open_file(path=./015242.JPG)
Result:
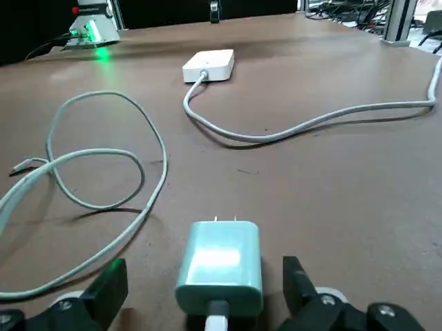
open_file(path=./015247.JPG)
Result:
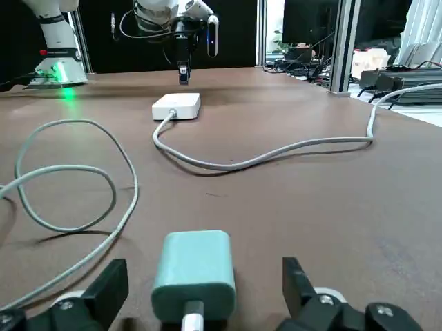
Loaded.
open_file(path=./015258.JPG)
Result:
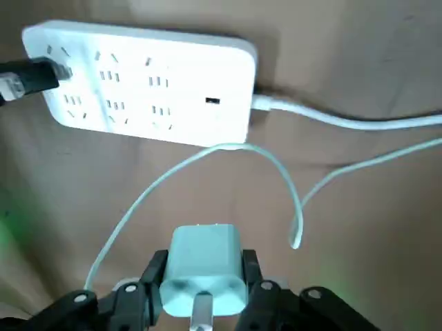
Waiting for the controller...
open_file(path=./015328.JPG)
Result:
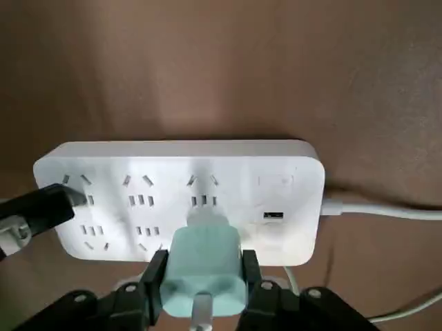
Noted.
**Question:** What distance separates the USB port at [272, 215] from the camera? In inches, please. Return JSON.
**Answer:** {"answer_in": 6.7}

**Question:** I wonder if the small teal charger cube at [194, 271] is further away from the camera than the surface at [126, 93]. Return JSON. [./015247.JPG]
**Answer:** {"answer": false}

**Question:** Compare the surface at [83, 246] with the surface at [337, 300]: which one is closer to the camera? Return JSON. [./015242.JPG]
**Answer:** {"answer": "surface at [337, 300]"}

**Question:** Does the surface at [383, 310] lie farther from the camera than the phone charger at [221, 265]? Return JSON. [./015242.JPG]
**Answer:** {"answer": false}

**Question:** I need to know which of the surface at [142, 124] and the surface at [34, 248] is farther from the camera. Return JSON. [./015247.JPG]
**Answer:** {"answer": "surface at [142, 124]"}

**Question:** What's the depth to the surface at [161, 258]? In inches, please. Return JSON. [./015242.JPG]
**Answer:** {"answer_in": 6.7}

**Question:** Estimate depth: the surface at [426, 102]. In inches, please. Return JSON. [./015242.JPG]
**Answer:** {"answer_in": 12.0}

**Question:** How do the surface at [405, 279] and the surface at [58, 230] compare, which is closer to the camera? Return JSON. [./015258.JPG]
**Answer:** {"answer": "surface at [405, 279]"}

